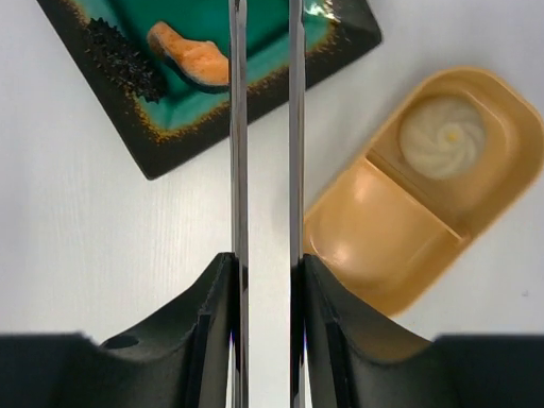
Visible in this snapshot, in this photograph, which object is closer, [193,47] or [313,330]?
[313,330]

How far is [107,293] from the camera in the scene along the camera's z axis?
0.374 metres

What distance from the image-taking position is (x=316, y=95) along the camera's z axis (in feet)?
1.054

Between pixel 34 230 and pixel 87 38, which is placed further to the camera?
pixel 34 230

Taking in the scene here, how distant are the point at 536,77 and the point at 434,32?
81 millimetres

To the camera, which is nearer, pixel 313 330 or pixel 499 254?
pixel 313 330

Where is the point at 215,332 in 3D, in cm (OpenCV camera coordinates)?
(-1.1, 2.5, 8.1)

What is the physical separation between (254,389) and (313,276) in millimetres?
298

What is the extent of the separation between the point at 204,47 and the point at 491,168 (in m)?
0.234

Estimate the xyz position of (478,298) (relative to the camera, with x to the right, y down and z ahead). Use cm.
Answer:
(16.8, 7.6, 33.4)

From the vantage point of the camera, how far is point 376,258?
0.336 meters

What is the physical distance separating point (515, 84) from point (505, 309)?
0.177 metres

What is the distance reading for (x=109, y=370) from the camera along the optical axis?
33 mm

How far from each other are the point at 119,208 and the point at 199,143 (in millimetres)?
98

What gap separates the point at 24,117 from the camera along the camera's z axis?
13.90 inches

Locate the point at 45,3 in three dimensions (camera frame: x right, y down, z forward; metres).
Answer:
(-0.170, -0.150, 0.311)

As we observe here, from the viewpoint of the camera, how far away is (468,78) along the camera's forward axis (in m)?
0.286

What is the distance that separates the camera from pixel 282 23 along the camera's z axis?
1.001 ft

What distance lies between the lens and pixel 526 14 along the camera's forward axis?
294mm

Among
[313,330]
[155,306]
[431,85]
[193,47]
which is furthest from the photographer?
[155,306]

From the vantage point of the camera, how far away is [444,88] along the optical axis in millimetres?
295

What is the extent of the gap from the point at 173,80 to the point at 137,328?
27.5 centimetres

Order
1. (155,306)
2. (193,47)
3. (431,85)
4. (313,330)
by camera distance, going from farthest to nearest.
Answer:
(155,306), (193,47), (431,85), (313,330)
